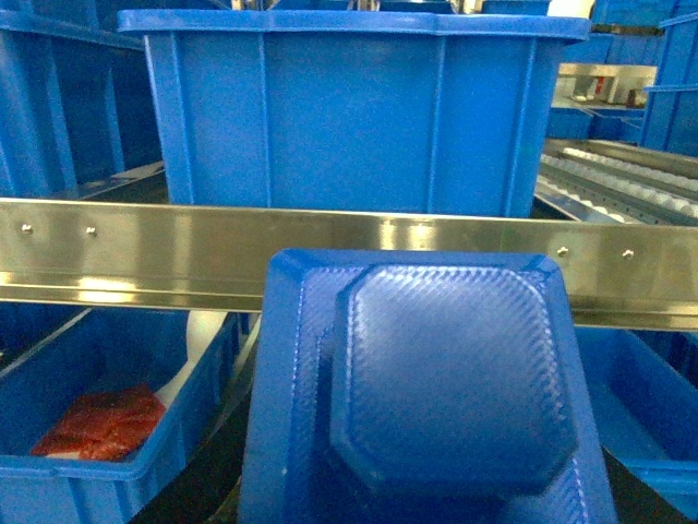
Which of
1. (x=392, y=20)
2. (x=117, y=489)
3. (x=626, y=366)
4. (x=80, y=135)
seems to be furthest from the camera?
(x=626, y=366)

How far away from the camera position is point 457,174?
36.0 cm

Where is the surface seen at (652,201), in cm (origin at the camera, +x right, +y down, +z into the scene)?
(45.1, -11.0, 67.3)

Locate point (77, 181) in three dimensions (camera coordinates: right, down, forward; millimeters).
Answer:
(-274, -90, 429)

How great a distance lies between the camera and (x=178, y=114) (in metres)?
0.344

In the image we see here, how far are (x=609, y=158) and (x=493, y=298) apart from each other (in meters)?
1.163

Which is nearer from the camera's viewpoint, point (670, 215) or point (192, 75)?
point (192, 75)

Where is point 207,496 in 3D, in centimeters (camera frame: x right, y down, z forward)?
(-2.2, 3.3, 6.5)

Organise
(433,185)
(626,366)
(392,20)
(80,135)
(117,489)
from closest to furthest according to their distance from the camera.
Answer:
1. (392,20)
2. (433,185)
3. (80,135)
4. (117,489)
5. (626,366)

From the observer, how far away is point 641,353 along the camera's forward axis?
961 mm

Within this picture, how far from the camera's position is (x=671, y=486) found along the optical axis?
0.645 m

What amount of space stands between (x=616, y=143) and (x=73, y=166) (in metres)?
1.194

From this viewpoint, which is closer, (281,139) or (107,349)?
(281,139)

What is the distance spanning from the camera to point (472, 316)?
0.065m

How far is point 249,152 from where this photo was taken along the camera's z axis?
356 mm

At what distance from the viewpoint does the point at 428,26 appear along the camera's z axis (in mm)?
307

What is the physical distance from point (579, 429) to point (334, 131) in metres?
0.319

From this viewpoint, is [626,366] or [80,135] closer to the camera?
[80,135]

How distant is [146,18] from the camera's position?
1.033ft

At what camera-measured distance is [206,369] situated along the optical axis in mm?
846

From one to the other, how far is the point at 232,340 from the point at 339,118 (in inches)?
32.86

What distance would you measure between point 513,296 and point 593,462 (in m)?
0.025

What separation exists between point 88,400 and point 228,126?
33.10 inches
